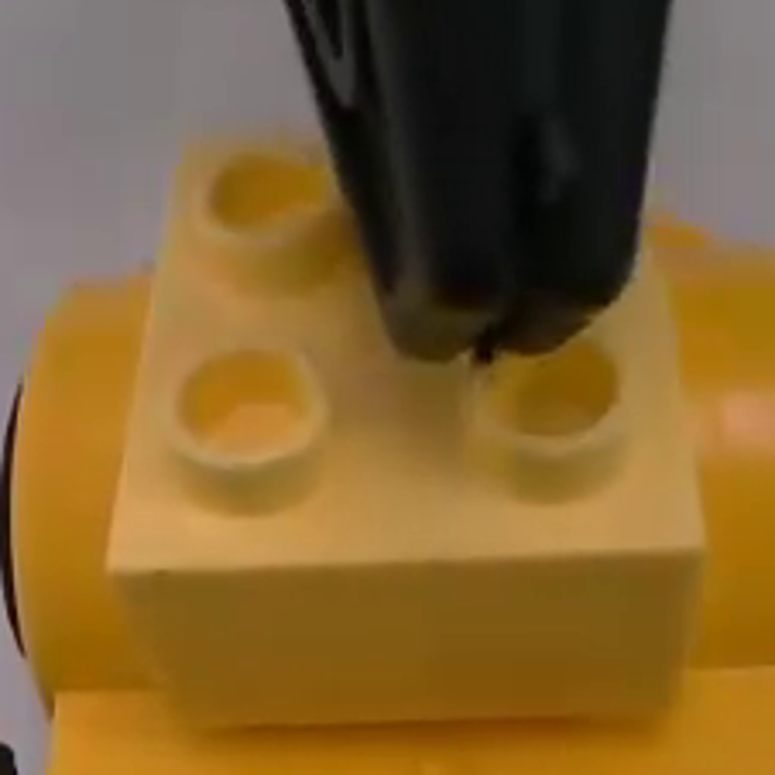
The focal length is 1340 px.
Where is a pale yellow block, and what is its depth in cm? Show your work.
Position in the image: (402, 625)
Edges: (132, 416), (700, 514)
Size in pixels = √((700 − 132)² + (514 − 416)²) = 576 px
Physical size ≈ 3.4 cm
Distance = focal length × physical size / size in pixels = 1340 × 3.4 / 576 = 7.9 cm
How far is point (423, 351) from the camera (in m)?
0.074
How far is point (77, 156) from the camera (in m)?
0.149
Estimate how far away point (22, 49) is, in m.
0.161
